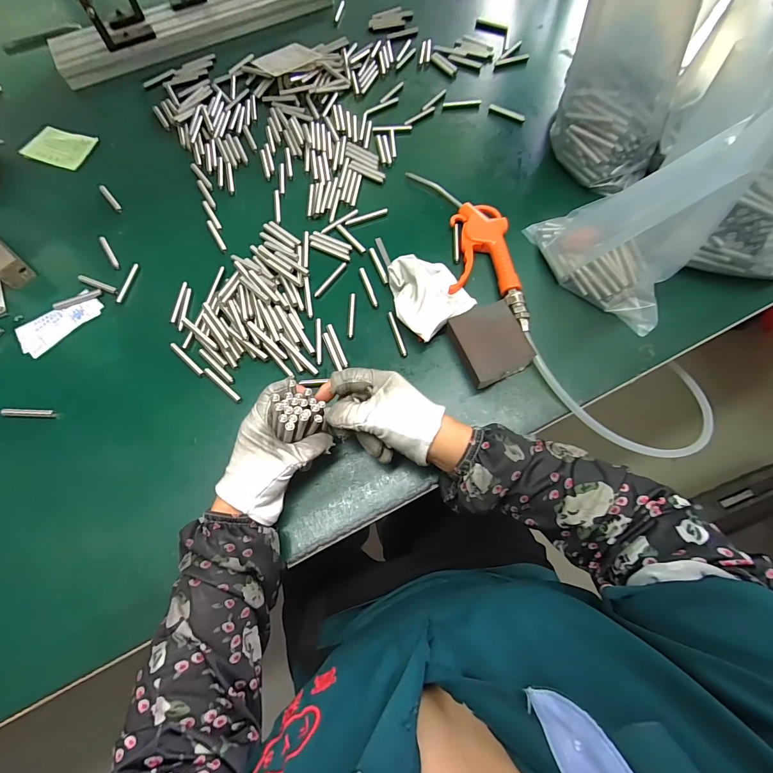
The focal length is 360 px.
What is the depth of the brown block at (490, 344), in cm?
39.5
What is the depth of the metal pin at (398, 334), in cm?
41.5
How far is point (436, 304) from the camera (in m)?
0.40
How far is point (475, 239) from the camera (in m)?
0.44
